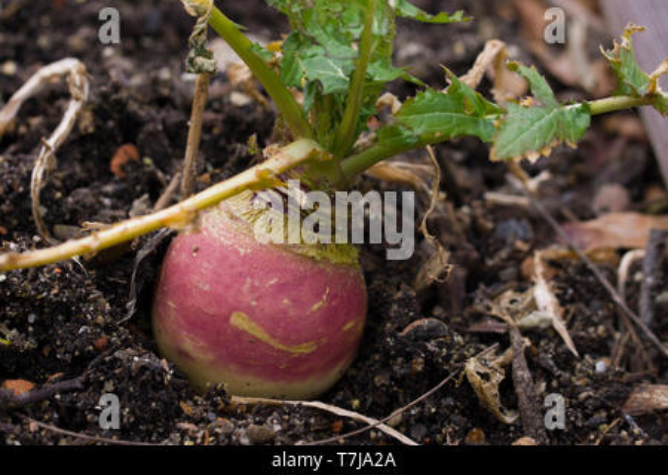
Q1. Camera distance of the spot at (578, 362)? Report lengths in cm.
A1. 43.9 cm

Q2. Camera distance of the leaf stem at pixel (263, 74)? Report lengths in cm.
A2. 39.2 cm

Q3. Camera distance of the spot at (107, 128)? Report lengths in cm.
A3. 49.4 cm

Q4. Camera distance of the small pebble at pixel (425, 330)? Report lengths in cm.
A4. 42.4 cm

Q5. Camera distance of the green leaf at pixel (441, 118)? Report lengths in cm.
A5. 37.4 cm

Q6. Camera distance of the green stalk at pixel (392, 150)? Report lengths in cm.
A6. 39.5 cm

